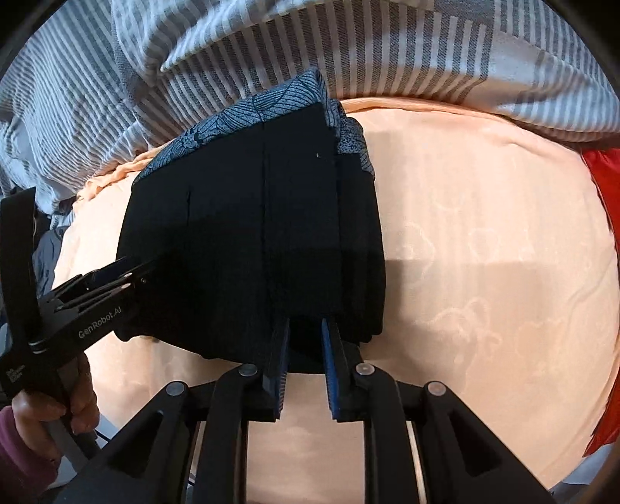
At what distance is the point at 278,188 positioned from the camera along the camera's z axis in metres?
0.142

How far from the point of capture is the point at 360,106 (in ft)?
0.668

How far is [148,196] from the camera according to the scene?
0.657ft

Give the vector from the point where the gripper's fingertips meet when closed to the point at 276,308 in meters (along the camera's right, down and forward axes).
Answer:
(-0.019, -0.010, 0.011)

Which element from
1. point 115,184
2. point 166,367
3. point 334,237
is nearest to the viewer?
point 334,237

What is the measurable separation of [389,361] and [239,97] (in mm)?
285

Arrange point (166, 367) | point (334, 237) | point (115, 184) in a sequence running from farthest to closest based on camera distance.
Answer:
1. point (115, 184)
2. point (166, 367)
3. point (334, 237)

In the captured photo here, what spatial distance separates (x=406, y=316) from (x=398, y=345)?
0.022 meters

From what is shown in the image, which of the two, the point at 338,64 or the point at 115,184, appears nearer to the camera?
the point at 338,64

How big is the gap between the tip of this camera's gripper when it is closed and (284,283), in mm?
31

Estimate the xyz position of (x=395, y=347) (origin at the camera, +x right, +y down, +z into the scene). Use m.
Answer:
(0.065, 0.060, 0.159)

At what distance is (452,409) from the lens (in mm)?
54

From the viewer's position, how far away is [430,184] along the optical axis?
176mm

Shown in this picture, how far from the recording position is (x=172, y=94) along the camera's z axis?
7.53 inches

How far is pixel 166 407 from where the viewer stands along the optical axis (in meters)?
0.057

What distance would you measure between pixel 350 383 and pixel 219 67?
0.267 m

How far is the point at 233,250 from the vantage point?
0.504ft

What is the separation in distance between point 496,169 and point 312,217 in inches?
7.32

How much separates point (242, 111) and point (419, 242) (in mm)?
169

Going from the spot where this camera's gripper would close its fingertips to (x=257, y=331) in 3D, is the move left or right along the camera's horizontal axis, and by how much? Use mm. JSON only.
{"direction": "left", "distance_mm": 33}

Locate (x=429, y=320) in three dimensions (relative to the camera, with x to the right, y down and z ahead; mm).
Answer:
(90, 41, 156)

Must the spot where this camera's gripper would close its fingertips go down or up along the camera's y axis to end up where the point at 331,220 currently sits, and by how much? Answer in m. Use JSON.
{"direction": "up", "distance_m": 0.061}

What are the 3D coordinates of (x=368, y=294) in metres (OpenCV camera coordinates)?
(0.038, 0.018, 0.141)

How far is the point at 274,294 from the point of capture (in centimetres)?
14.1

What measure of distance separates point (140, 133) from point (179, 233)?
0.691ft

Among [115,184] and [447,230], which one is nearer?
[447,230]
